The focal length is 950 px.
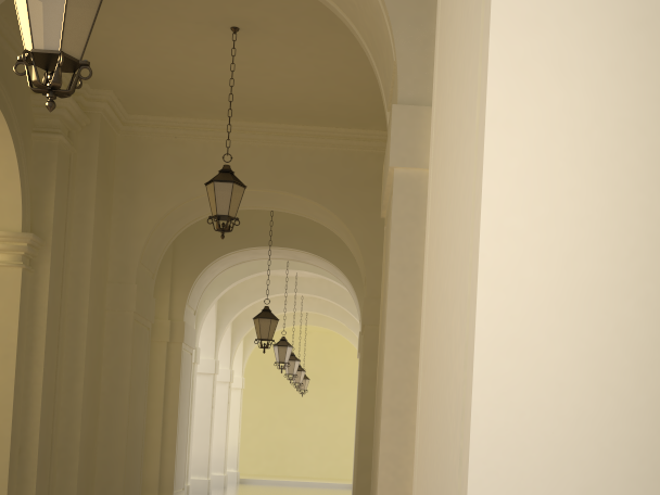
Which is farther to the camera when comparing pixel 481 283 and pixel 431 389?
pixel 431 389

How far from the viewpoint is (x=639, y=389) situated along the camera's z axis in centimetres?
181

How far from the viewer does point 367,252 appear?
15.1 metres

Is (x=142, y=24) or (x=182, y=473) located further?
(x=182, y=473)

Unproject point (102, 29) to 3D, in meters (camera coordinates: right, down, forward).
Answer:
(-2.76, -2.60, 12.40)

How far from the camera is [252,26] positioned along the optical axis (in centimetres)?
1198

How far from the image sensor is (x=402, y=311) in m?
6.37

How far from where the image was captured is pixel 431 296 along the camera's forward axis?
2.90 metres

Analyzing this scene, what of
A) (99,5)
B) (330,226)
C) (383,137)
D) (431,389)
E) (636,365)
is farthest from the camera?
(330,226)

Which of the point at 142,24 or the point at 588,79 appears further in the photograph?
the point at 142,24

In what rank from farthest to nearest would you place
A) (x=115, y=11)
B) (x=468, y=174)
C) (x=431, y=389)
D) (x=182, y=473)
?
(x=182, y=473), (x=115, y=11), (x=431, y=389), (x=468, y=174)

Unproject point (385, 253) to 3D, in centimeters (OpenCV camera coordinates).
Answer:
(42, 5, 722)

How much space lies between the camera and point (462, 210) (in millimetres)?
2203

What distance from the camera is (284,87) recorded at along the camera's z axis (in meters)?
13.8

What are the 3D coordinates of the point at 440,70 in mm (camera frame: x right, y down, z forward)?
(353, -555, 3147)

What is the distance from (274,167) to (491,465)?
1379cm

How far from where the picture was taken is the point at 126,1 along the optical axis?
11.6m

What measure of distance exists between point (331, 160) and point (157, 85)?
2919 millimetres

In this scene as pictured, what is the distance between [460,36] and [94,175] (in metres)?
12.4

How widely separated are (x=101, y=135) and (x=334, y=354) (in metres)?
27.7

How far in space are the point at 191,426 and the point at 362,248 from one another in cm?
1093

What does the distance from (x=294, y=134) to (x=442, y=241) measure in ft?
42.2

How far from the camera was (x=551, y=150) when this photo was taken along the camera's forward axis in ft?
6.25
